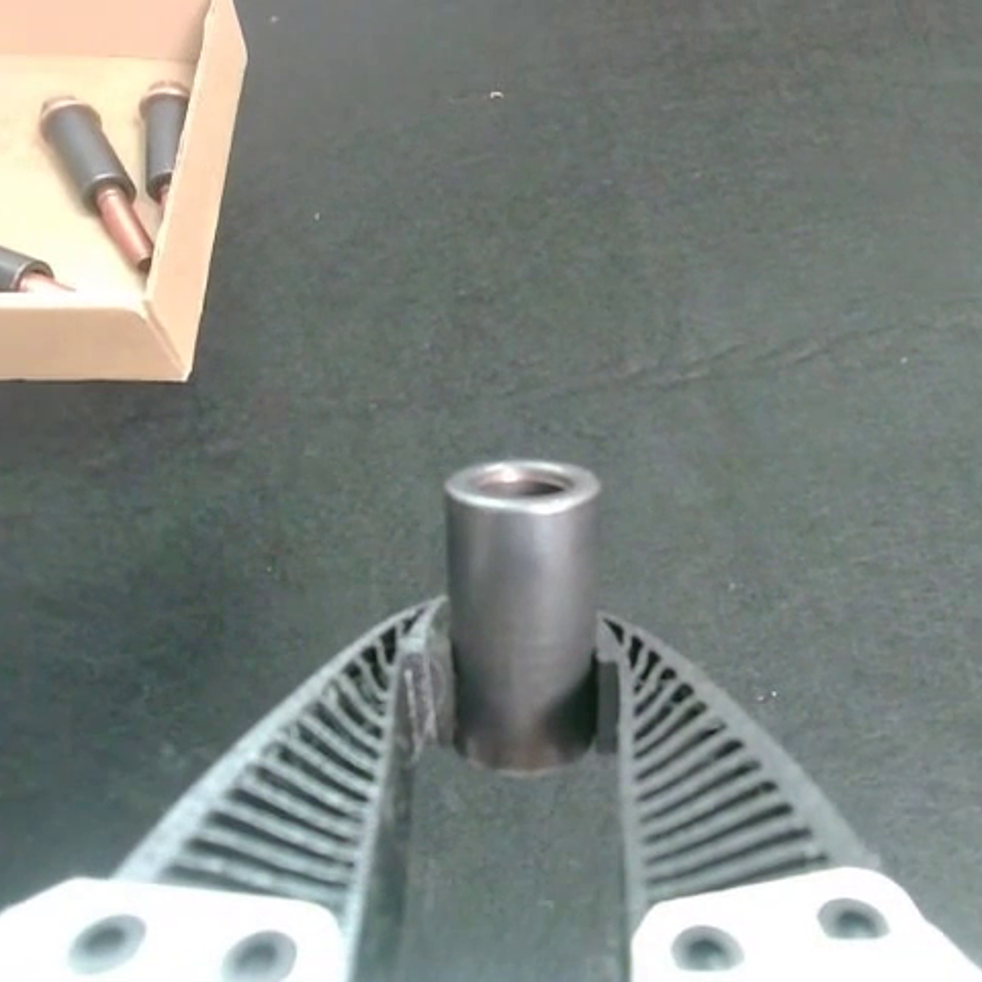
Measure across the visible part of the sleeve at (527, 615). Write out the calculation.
Real span ~ 1.9 cm
Edges: (451, 615), (594, 615)
Apparent span = 594 - 451 = 143 px
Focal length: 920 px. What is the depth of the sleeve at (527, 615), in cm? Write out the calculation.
Depth = focal length * real span / apparent span = 920 * 1.9 / 143 = 12.2 cm
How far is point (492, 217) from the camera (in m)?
0.342
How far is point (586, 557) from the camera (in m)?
0.117
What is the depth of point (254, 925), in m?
0.073
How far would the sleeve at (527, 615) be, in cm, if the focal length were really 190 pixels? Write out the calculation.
Depth = focal length * real span / apparent span = 190 * 1.9 / 143 = 2.5 cm
